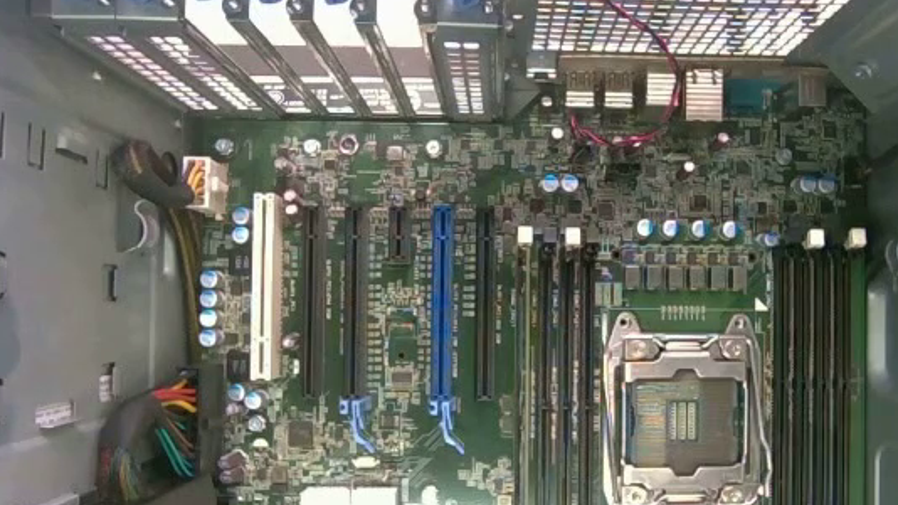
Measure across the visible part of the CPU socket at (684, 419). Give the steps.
Physical size ≈ 7.7 cm
Endpoints: (605, 421), (763, 418)
Size in pixels = √((763 − 605)² + (421 − 418)²) = 158 px
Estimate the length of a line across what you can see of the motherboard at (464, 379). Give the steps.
Physical size ≈ 30.4 cm
Endpoints: (229, 386), (863, 369)
Size in pixels = √((863 − 229)² + (386 − 369)²) = 634 px
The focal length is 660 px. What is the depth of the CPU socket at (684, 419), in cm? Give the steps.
Depth = focal length × physical size / size in pixels = 660 × 7.7 / 158 = 32.2 cm
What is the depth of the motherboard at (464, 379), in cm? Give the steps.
Depth = focal length × physical size / size in pixels = 660 × 30.4 / 634 = 31.6 cm
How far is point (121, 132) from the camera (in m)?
0.261
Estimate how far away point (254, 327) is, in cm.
30.1
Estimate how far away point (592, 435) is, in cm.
31.7
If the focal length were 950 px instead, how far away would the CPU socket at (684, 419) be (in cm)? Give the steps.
Depth = focal length × physical size / size in pixels = 950 × 7.7 / 158 = 46.3 cm
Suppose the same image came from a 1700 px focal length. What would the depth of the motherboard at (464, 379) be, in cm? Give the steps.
Depth = focal length × physical size / size in pixels = 1700 × 30.4 / 634 = 81.5 cm
